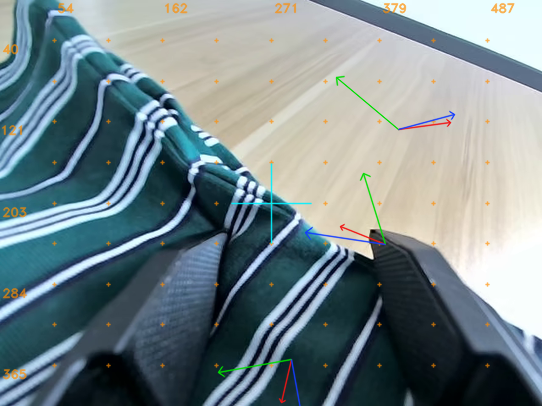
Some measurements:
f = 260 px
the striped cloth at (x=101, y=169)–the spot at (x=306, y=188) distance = 105 mm
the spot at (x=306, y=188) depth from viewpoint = 156 mm
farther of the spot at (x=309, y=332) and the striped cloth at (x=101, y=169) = The striped cloth at (x=101, y=169)
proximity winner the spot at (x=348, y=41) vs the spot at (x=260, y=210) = The spot at (x=260, y=210)
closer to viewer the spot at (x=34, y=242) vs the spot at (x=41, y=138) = The spot at (x=34, y=242)
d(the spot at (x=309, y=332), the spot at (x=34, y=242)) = 93 mm
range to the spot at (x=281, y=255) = 95 mm
